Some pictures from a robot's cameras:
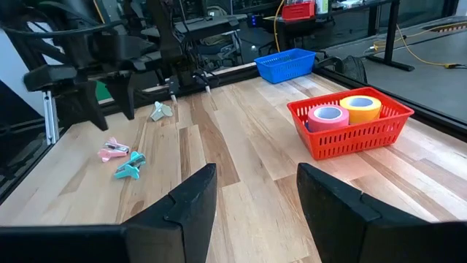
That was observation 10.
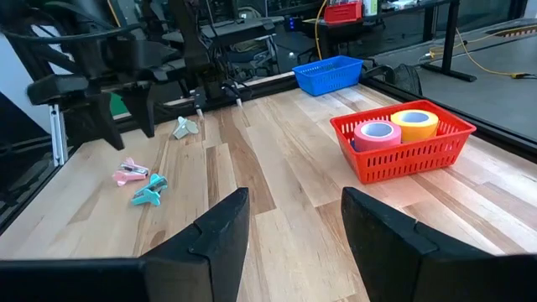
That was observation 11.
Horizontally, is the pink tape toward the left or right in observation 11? right
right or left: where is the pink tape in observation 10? right
